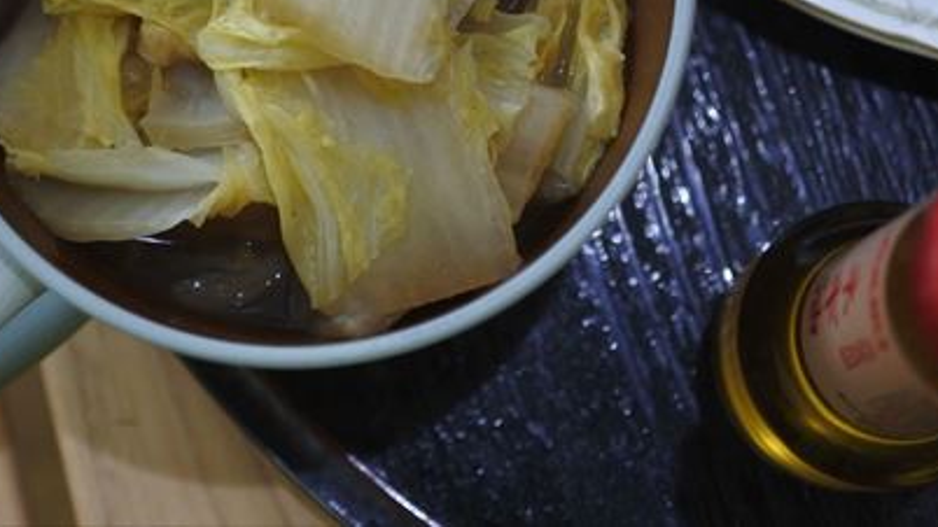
proximity winner the surface at x=1, y=10 vs the bottle with red cap @ x=913, y=322 = the bottle with red cap @ x=913, y=322
the light blue mug exterior @ x=36, y=294 to the cooked cabbage @ x=379, y=185 straight line = 5 cm
camera range to the surface at x=134, y=19 = 31 cm
depth at the light blue mug exterior = 28 cm
distance camera to the cooked cabbage @ x=379, y=185 = 29 cm
